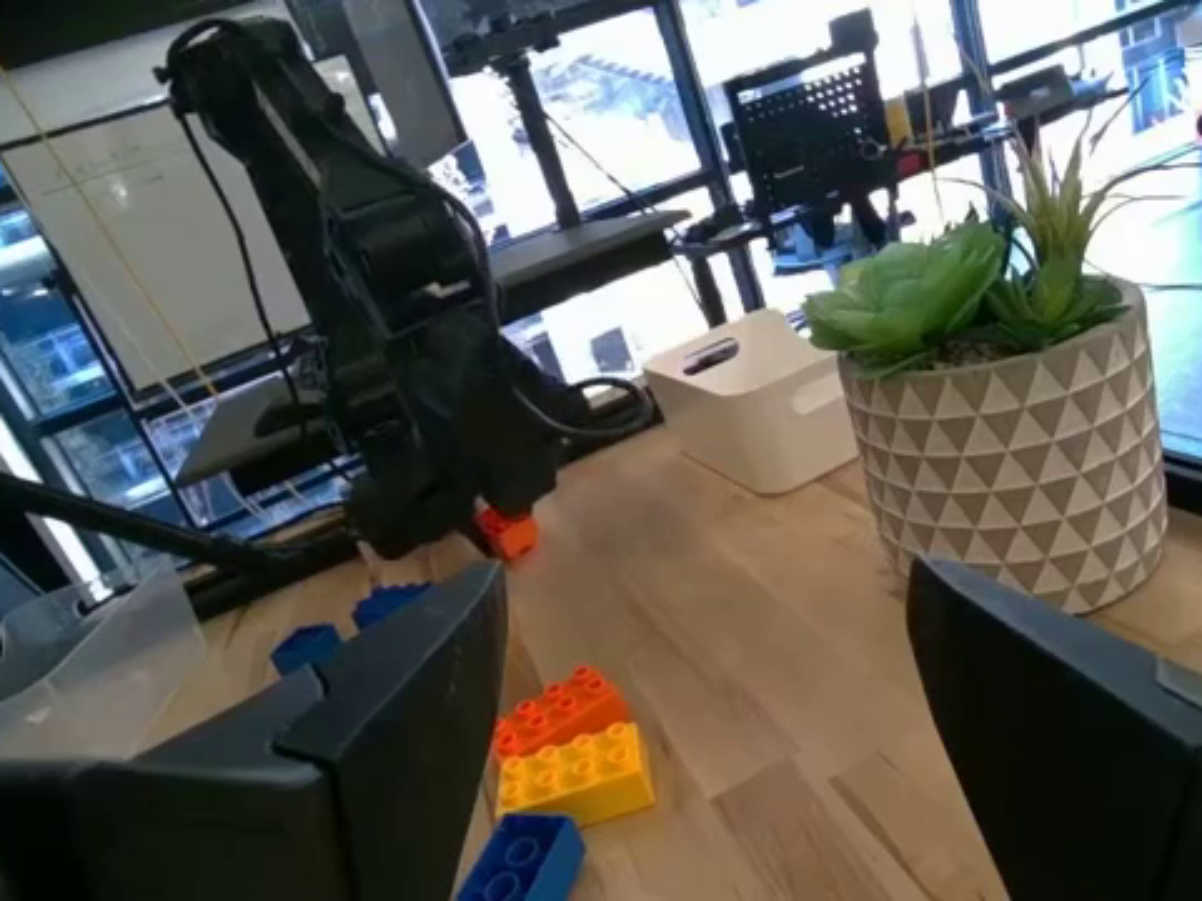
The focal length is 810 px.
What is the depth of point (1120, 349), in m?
0.317
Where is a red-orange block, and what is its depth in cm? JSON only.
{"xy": [582, 704], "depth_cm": 38.5}
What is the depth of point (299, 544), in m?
0.746
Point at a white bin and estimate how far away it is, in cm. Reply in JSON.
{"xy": [792, 429], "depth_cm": 54.8}
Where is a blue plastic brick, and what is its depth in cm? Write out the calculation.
Location: (527, 839)
Edge pixels: (482, 857), (582, 857)
Apparent size = 582 - 482 = 100 px
Real size ≈ 3.9 cm
Distance = focal length * real size / apparent size = 810 * 3.9 / 100 = 31.6 cm
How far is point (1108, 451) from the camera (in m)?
0.326
